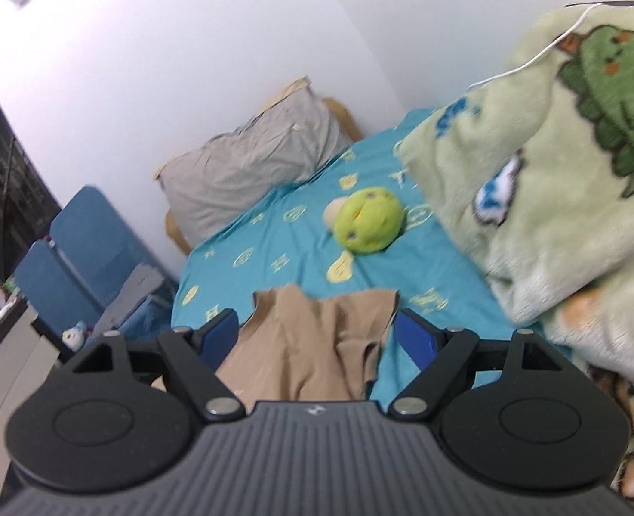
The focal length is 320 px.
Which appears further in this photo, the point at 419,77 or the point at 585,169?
the point at 419,77

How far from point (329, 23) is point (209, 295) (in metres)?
1.149

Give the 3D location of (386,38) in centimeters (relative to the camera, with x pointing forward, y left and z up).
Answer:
(97.6, -26.3, 82.0)

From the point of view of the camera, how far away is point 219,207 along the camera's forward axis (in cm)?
106.9

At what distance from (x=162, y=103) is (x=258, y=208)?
0.622 metres

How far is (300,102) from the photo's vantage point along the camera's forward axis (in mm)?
1071

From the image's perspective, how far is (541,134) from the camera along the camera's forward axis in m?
0.215

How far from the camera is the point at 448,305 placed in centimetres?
40.1

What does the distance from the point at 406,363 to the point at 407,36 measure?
40.36 inches

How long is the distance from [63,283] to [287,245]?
127.6 centimetres

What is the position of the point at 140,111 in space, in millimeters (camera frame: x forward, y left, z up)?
(1068, 728, 589)

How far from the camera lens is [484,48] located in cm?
61.1

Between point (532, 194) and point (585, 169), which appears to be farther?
point (532, 194)

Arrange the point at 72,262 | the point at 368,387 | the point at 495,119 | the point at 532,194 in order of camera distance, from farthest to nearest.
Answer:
1. the point at 72,262
2. the point at 368,387
3. the point at 495,119
4. the point at 532,194

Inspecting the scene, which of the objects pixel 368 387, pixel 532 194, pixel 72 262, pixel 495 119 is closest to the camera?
pixel 532 194

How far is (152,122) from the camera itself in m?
1.101

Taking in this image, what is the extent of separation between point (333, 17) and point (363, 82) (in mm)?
325

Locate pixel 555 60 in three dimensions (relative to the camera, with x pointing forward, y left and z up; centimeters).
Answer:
(19.6, -22.9, 18.3)

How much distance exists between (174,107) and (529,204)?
128.6 cm

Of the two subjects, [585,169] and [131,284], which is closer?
[585,169]

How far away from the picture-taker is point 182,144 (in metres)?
1.167

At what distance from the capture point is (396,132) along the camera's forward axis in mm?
986

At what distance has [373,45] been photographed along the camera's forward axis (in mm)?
1090
